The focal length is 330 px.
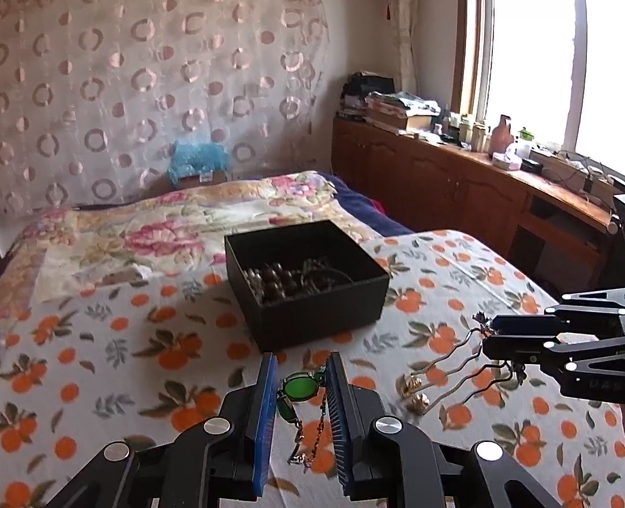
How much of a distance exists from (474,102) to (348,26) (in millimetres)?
1026

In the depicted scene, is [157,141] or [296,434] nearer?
[296,434]

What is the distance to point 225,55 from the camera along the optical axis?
1729mm

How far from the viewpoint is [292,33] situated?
1.815 metres

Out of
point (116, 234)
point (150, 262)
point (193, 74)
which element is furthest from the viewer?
point (193, 74)

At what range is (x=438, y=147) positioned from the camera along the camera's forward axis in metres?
1.532

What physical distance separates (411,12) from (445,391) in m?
2.359

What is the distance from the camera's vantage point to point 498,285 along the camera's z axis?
1.313 ft

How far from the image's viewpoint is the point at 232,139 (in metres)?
2.024

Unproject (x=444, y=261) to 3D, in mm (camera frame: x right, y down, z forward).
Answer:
(188, 9, 444)

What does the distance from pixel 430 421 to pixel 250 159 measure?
2109mm

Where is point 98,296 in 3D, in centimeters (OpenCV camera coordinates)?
(-24.7, 4.5, 32.3)

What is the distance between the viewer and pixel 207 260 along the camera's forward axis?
0.929 metres

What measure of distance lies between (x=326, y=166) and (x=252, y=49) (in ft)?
3.367

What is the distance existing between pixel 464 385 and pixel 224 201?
1229mm

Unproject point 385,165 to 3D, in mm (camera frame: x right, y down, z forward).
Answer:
(441, -539, 1928)

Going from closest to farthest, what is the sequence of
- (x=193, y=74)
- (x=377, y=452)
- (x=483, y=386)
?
(x=377, y=452)
(x=483, y=386)
(x=193, y=74)

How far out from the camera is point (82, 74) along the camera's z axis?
1.353 metres

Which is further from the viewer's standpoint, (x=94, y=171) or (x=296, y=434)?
(x=94, y=171)

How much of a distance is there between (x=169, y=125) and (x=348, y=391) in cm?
210.4

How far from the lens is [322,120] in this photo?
7.313 feet

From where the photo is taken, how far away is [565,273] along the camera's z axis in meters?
1.309

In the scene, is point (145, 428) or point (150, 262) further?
point (150, 262)
